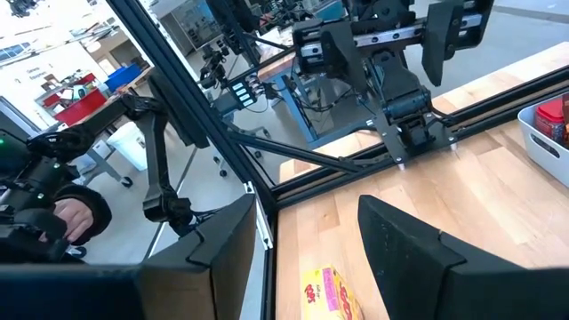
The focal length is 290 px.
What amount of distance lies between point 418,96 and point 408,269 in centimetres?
51.7

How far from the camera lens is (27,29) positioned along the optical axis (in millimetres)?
4404

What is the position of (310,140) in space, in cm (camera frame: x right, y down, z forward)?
(19.6, -13.0, 205.6)

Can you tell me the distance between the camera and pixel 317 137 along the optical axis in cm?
207.3

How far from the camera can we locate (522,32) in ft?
7.342

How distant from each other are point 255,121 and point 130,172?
7.466 feet

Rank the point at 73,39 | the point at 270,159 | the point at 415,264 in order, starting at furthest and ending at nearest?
the point at 73,39
the point at 270,159
the point at 415,264

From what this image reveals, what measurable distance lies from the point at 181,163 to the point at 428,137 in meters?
3.531

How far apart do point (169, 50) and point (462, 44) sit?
44.7 cm

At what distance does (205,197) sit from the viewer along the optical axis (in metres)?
2.741

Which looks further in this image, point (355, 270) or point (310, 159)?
point (310, 159)

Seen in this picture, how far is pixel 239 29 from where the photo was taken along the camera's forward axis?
6.378ft

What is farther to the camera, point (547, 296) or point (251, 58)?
point (251, 58)

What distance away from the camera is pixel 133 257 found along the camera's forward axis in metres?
2.549

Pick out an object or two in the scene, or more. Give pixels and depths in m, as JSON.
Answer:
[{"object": "carton", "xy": [324, 293], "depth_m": 0.337}]

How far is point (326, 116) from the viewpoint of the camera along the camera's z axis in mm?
2243

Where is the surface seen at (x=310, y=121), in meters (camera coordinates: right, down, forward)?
(0.196, -0.262, 2.052)

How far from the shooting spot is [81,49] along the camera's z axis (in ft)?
15.689
